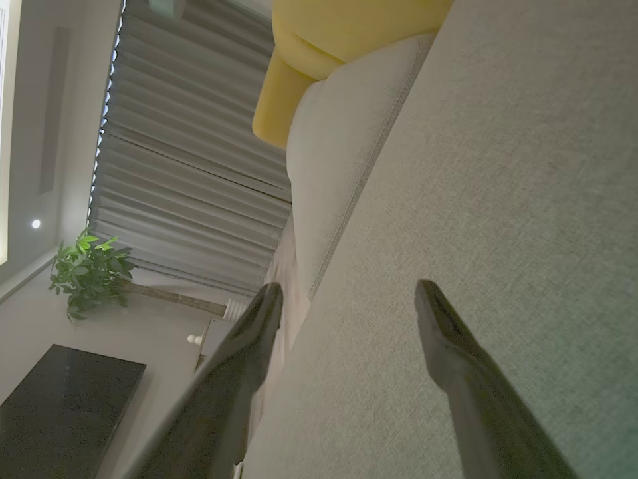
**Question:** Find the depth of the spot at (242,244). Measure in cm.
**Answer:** 402.7 cm

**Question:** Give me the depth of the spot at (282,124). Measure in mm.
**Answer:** 2789 mm

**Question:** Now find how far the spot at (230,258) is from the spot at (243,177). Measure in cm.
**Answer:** 100.8 cm

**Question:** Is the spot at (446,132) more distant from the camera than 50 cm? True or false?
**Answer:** false

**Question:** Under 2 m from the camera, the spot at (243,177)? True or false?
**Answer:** false

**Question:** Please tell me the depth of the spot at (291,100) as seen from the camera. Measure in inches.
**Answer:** 105.9 in

